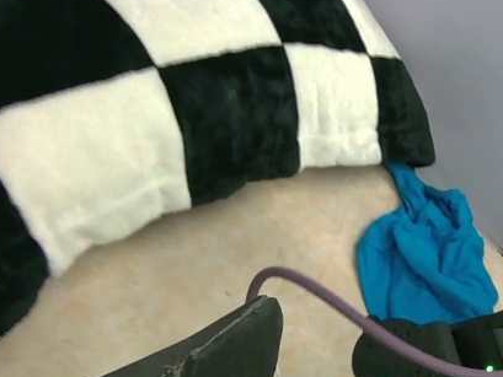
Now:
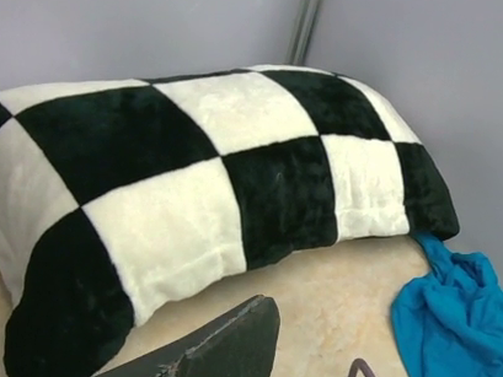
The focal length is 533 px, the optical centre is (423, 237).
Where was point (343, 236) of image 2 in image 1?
[306, 165]
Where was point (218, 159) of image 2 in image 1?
[153, 70]
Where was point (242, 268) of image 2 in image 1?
[186, 204]
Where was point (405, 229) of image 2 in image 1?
[376, 158]
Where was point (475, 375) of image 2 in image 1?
hidden
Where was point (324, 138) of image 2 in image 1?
[288, 48]
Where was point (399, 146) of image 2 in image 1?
[375, 61]
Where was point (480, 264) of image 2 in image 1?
[456, 203]
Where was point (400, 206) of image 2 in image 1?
[372, 133]
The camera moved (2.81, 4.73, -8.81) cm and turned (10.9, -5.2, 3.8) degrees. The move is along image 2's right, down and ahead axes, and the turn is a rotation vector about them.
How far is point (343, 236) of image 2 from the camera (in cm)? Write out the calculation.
Match in image 1: (306, 165)
Lens distortion: small
With the camera's turn undone = (306, 165) rotated by (-10.9, 5.2, -3.8) degrees = (355, 273)
Disparity in y = 273 − 236 = 37 px
Pixels from centre = 273 − 237 = 36 px
Depth = (focal length × move down − pixels from centre × move ahead) ÷ disparity = (533 × 4.73 − 36 × (-8.81)) ÷ 37 = (2521.09 − (-317.16)) ÷ 37 = 2838.25 ÷ 37 = 76.7 cm
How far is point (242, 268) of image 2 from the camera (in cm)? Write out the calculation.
Match in image 1: (186, 204)
Lens distortion: small
With the camera's turn undone = (186, 204) rotated by (-10.9, 5.2, -3.8) degrees = (242, 319)
Disparity in y = 319 − 268 = 51 px
Pixels from centre = 319 − 237 = 82 px
Depth = (focal length × move down − pixels from centre × move ahead) ÷ disparity = (533 × 4.73 − 82 × (-8.81)) ÷ 51 = (2521.09 − (-722.42)) ÷ 51 = 3243.51 ÷ 51 = 63.6 cm
